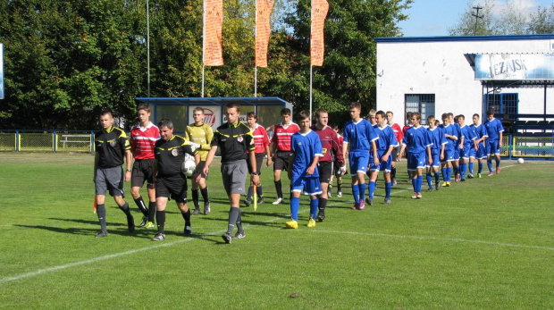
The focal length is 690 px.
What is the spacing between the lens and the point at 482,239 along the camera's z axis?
9594 millimetres

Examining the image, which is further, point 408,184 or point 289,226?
point 408,184

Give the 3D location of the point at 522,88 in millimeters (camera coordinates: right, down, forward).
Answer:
(13882, -3742, 38812)

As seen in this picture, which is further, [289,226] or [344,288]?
[289,226]

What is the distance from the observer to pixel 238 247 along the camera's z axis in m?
9.01

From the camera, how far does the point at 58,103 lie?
47.5 meters

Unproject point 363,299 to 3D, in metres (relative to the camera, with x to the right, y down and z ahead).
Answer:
(0.78, 1.31, 6.20)

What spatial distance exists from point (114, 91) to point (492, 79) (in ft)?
91.6

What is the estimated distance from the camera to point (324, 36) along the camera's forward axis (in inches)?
2026

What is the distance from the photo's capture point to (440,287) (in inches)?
263

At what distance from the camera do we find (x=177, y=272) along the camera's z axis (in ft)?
24.3

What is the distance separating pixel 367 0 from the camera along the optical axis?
1998 inches

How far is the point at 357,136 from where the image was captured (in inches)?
523

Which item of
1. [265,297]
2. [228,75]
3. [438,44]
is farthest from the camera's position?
[228,75]

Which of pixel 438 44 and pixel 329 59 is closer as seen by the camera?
pixel 438 44

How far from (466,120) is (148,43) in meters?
22.0

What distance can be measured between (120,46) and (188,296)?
43653 mm

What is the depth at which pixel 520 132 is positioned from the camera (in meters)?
33.8

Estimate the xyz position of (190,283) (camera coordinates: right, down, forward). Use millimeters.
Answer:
(-860, 1283, 6840)

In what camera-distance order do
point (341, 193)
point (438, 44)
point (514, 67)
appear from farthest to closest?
point (438, 44) > point (514, 67) > point (341, 193)

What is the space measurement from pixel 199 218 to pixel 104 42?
3882 cm

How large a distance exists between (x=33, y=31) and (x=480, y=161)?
1421 inches

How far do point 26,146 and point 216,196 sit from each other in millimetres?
29737
